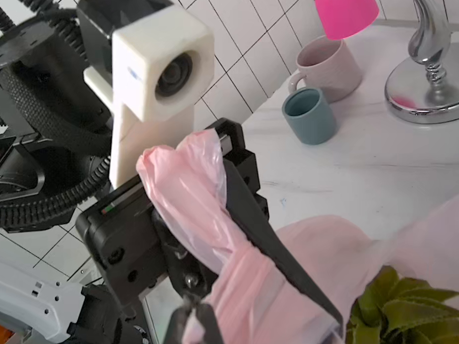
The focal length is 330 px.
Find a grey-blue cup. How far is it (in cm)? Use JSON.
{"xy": [307, 111], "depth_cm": 61.2}
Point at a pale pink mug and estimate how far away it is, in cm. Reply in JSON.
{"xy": [330, 70], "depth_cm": 60.4}
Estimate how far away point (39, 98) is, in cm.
19.5
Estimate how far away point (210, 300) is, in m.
0.119
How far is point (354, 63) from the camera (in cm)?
62.2
